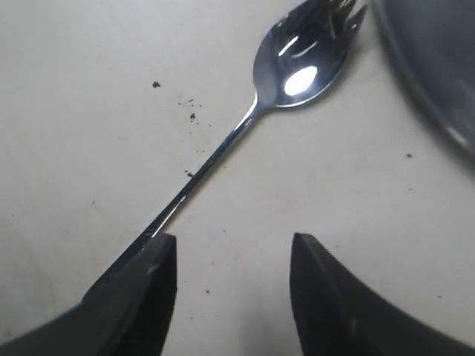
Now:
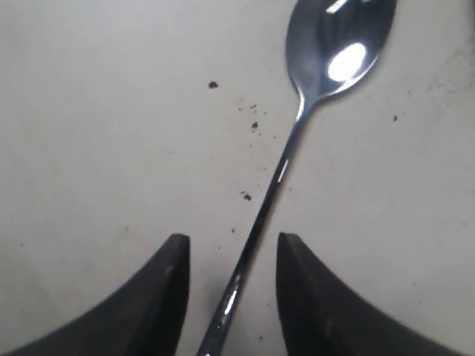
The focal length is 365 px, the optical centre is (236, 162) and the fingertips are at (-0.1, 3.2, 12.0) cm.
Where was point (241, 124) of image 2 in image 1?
[180, 115]
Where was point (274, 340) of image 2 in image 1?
[224, 297]
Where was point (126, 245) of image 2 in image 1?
[94, 216]
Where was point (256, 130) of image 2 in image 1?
[194, 120]
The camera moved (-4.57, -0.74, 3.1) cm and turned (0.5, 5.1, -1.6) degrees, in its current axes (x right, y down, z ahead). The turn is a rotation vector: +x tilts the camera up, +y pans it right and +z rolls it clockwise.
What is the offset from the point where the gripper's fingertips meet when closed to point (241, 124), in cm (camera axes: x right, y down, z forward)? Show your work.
In image 1: (180, 115)
Lens distortion: small
With the camera's turn undone = (180, 115) rotated by (-0.5, -5.1, 1.6) degrees = (148, 115)
Disparity in x = 148 - 241 = -93 px
Pixels from centre = 148 - 236 = -88 px
Depth = (focal length * move right - pixels from centre * move ahead) / disparity = (365 * (-4.57) - (-88) * 3.1) / (-93) = (-1668.05 - (-272.8)) / (-93) = -1395.25 / (-93) = 15.0 cm
Right of the camera = (x - centre x) * depth / focal length = (241 - 236) * 15.0 / 365 = 0.2 cm
Down from the camera = (y - centre y) * depth / focal length = (124 - 162) * 15.0 / 365 = -1.6 cm
From the fingertips = (right, down, depth) - fingertips = (0.2, -1.6, 15.0) - (-0.1, 3.2, 12.0) = (0.3, -4.8, 3.0) cm
Would closing now pinch that exact spot? no
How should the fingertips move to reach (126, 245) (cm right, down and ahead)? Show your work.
In image 1: (94, 216)
Lens distortion: small
With the camera's turn undone = (94, 216) rotated by (-0.5, -5.1, 1.6) degrees = (53, 217)
Disparity in x = 53 - 126 = -73 px
Pixels from centre = 53 - 236 = -183 px
Depth = (focal length * move right - pixels from centre * move ahead) / disparity = (365 * (-4.57) - (-183) * 3.1) / (-73) = (-1668.05 - (-567.3)) / (-73) = -1100.75 / (-73) = 15.1 cm
Right of the camera = (x - centre x) * depth / focal length = (126 - 236) * 15.1 / 365 = -4.6 cm
Down from the camera = (y - centre y) * depth / focal length = (245 - 162) * 15.1 / 365 = 3.4 cm
From the fingertips = (right, down, depth) - fingertips = (-4.6, 3.4, 15.1) - (-0.1, 3.2, 12.0) = (-4.5, 0.2, 3.1) cm
Would closing now pinch that exact spot? no
